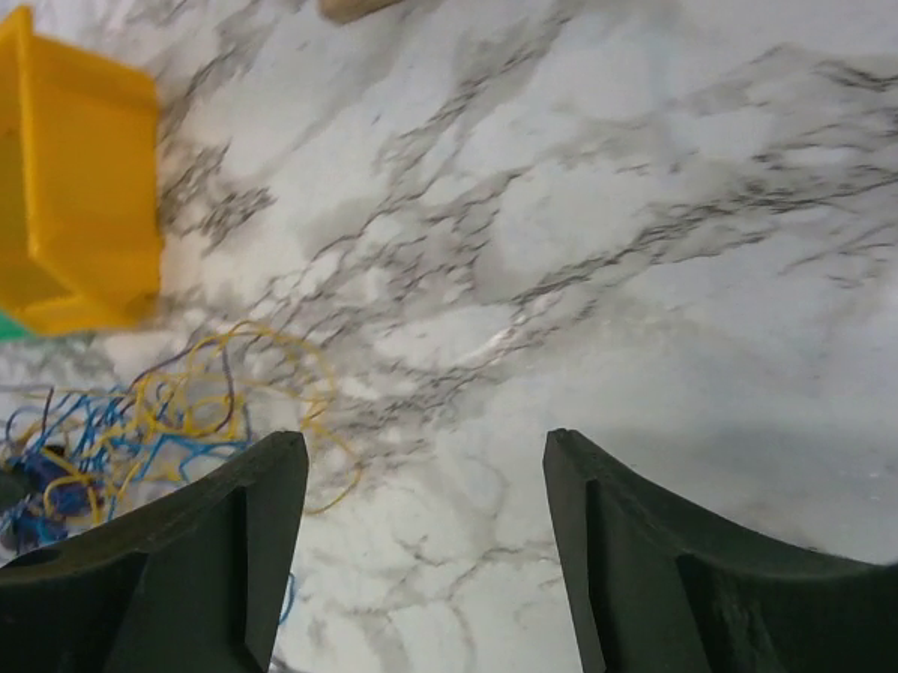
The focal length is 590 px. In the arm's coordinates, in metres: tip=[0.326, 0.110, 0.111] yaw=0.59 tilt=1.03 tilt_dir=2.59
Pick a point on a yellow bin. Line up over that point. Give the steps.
Yellow bin: at (62, 239)
Where the gripper would land: (577, 417)
Offset right in the picture ~ -0.279 m
Offset up in the picture ~ 0.098 m
Picture right, in the arm's axes = (cos(yaw), sin(yaw)) = (cos(0.59), sin(0.59)) = (0.831, 0.556)
Picture up, in the arm's axes = (-sin(yaw), cos(yaw)) = (-0.556, 0.831)
Move = offset right * picture right + offset up * picture up = -0.279 * (0.831, 0.556) + 0.098 * (-0.556, 0.831) = (-0.286, -0.074) m
Goal = tip + move = (0.326, 0.110) + (-0.286, -0.074) = (0.040, 0.036) m
Distance to move = sqrt((-0.286)**2 + (-0.074)**2) = 0.295 m
Lined up already (within 0.02 m)? 0.295 >= 0.02, so no
